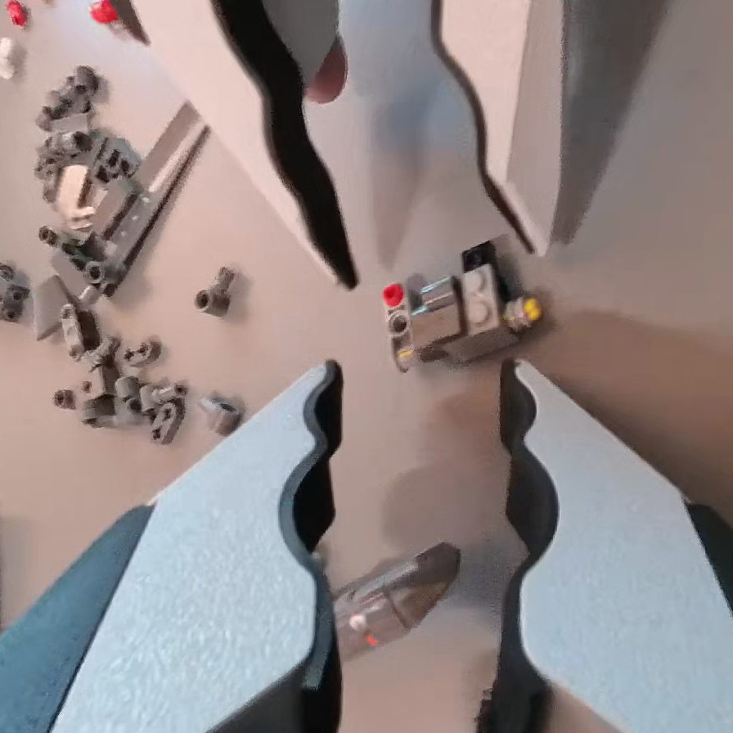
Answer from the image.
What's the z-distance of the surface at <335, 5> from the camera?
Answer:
about 7.1 in
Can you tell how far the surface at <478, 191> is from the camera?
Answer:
about 6.9 in
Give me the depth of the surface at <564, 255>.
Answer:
about 6.2 in
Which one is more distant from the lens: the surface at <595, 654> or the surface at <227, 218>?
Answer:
the surface at <227, 218>
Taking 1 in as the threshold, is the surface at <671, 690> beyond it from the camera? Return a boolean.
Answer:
true
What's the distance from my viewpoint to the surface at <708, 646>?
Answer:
about 2.6 in
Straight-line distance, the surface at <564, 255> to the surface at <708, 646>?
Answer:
about 4.3 in
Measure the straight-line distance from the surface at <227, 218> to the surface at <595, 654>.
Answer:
about 7.6 in
